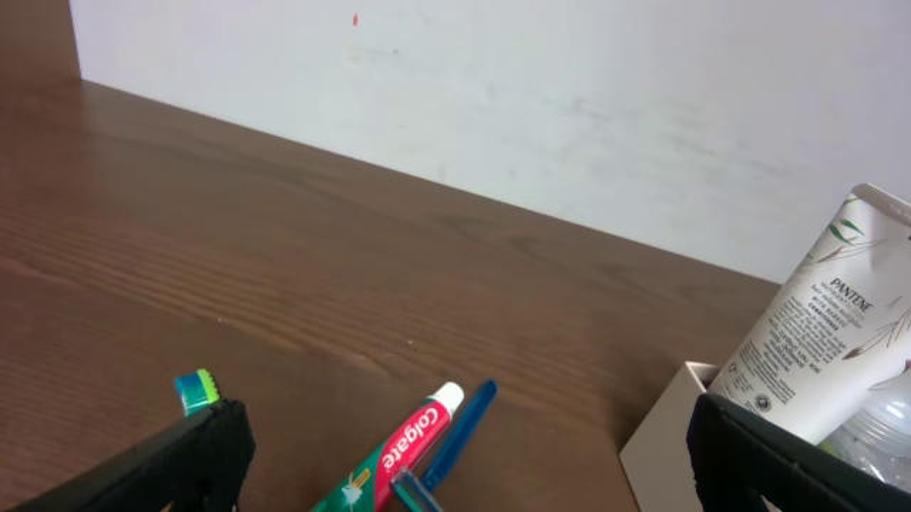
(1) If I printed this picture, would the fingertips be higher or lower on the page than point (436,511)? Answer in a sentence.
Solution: The fingertips are higher in the picture.
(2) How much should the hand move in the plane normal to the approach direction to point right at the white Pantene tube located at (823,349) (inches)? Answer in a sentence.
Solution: The in-plane displacement from the gripper axis to the white Pantene tube located at (823,349) amounts to 6.4 in right and 2.1 in down.
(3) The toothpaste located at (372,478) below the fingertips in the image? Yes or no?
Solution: Yes.
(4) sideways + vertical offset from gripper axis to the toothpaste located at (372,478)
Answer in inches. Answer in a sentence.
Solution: To line the gripper up with the toothpaste located at (372,478) in its own frame, it should move 1.8 in left and 5.4 in down.
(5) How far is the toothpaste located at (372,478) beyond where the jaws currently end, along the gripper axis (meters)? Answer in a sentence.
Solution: The fingertips would draw even with the toothpaste located at (372,478) after a forward move of 0.094 m.
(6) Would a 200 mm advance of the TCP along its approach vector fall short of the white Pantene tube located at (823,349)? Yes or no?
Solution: no
